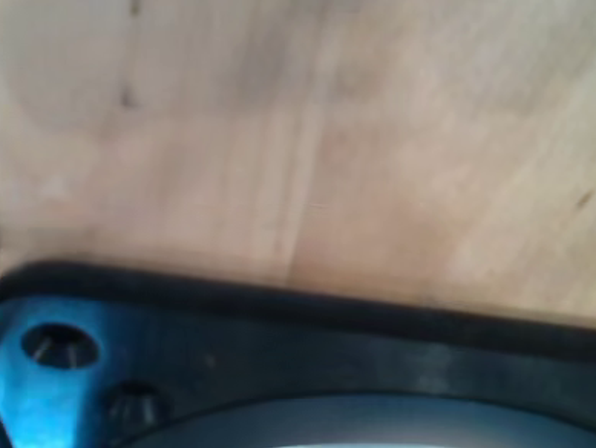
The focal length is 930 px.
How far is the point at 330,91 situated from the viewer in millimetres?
111

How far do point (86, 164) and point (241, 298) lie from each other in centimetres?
3.2

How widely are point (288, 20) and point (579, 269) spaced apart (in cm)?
5.7

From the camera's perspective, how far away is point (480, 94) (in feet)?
0.37

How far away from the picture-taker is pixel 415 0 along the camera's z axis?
0.10m

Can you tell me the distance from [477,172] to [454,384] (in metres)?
0.04

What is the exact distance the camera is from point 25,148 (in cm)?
11.8

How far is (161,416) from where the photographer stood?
0.15 meters

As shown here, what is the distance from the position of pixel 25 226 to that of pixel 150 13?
41 mm

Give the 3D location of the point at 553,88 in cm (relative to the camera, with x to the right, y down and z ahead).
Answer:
(2.9, -1.6, 11.1)

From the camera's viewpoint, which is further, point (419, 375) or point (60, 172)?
point (419, 375)

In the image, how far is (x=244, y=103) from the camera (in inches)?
4.42

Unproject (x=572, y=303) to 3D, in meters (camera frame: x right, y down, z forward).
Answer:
(0.039, 0.011, 0.139)

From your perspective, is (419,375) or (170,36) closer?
(170,36)

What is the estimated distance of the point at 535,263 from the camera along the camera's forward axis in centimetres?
13.3

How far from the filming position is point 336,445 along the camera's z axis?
0.14 m

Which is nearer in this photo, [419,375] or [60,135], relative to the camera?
[60,135]

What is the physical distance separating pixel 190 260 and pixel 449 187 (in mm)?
38

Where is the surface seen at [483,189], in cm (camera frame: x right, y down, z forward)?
(2.4, -0.4, 12.3)

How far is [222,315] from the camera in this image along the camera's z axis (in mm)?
134
